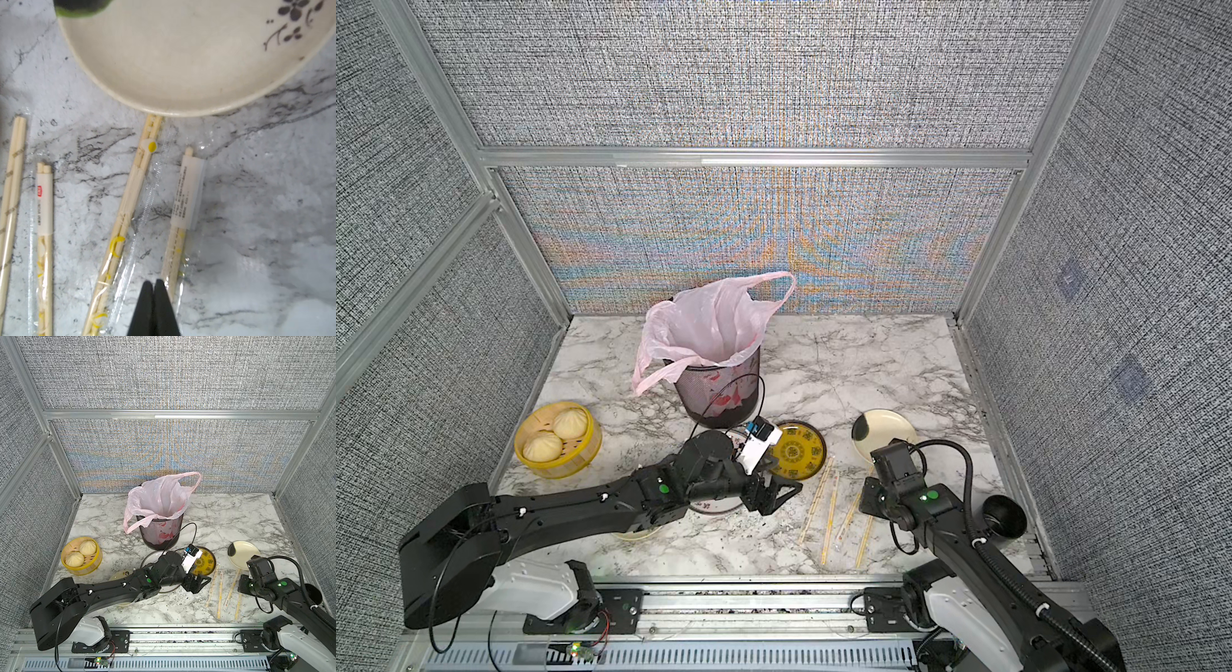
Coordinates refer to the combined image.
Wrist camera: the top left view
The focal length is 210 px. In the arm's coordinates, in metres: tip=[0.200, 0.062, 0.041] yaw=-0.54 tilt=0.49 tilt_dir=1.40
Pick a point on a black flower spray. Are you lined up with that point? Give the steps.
Black flower spray: pixel (296, 8)
Going straight down, the gripper lands at: (165, 264)
Gap right in the image ≈ 0.068 m
Gap up in the image ≈ 0.129 m
Image right, in the arm's axes = (cos(yaw), sin(yaw)) = (cos(-0.54), sin(-0.54)) = (0.858, -0.514)
Image up, in the arm's axes = (-sin(yaw), cos(yaw)) = (0.514, 0.858)
Move = gap right · image right + gap up · image up = 0.068 · (0.858, -0.514) + 0.129 · (0.514, 0.858) = (0.125, 0.076) m
Target = tip + move = (0.200, 0.062) + (0.125, 0.076) = (0.325, 0.138) m
Length of the move = √(0.125² + 0.076²) = 0.146 m
Lined up (within 0.02 m)? 0.146 ≥ 0.02, so no
